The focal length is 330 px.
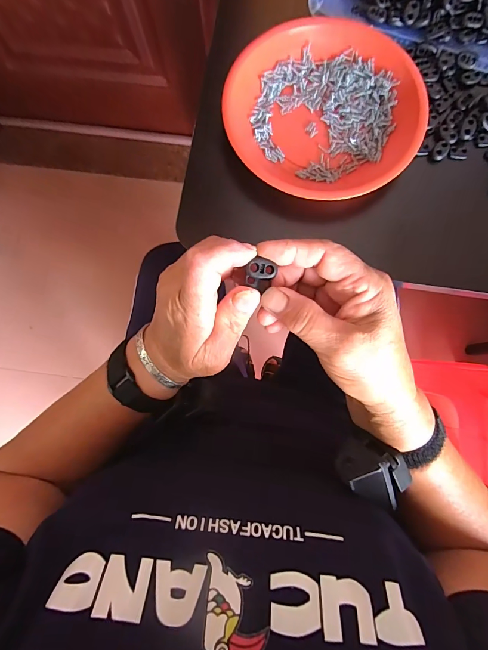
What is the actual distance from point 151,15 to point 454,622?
1115mm

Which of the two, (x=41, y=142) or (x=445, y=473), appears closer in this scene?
(x=445, y=473)

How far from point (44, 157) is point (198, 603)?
149.4cm

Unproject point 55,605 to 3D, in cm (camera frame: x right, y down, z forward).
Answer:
(-9.0, 13.4, 15.8)

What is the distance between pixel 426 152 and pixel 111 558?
432mm

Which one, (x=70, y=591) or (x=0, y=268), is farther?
(x=0, y=268)

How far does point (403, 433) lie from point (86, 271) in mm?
1218

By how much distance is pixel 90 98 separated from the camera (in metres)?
1.093

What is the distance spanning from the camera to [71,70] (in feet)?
3.261

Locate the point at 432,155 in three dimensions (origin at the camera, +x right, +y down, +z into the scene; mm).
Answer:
(195, -175, 342)

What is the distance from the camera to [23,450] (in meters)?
0.289

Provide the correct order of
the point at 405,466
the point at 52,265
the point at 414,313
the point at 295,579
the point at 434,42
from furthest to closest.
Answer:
the point at 52,265, the point at 414,313, the point at 434,42, the point at 405,466, the point at 295,579

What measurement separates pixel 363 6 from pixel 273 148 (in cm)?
18.6

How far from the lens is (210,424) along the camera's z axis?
296 millimetres

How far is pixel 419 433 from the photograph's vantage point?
23.6 cm

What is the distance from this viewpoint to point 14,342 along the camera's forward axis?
3.624 ft

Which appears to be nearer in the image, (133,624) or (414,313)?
(133,624)

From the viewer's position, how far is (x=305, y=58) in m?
0.351

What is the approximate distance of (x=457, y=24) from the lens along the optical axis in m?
0.347

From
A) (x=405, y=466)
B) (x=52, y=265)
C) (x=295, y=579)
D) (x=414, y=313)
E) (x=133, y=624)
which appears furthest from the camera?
(x=52, y=265)

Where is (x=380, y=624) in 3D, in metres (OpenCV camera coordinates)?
(0.068, 0.151, 0.167)

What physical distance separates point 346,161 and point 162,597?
1.243ft

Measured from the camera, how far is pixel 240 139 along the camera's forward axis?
328 millimetres
